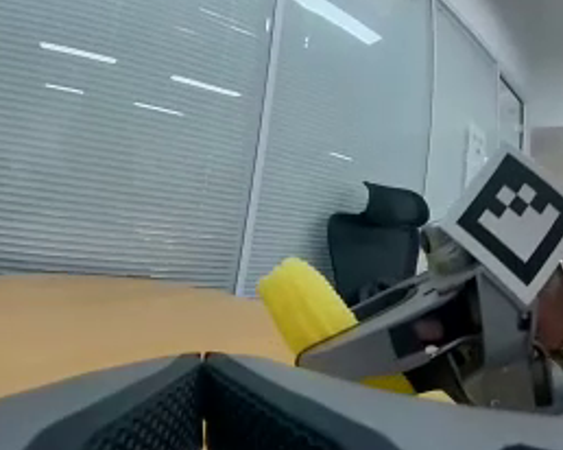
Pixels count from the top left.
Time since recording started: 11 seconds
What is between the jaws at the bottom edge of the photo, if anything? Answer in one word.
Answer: Nothing
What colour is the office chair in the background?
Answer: Black
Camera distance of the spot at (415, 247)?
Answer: around 152.5 cm
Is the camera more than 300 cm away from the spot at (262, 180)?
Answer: no
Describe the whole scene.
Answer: The view looks across a light brown tabletop in an office, with gripper jaws at the bottom edge and a second gripper on the right bearing a black-and-white square marker. A yellow object is by the second gripper. Behind the table are a chair and glass partitions with blinds, reflecting the ceiling lights.
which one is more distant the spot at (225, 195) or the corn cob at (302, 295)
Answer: the spot at (225, 195)
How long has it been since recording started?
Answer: It has been 11 seconds since recording started.
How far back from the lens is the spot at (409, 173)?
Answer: around 167.0 cm
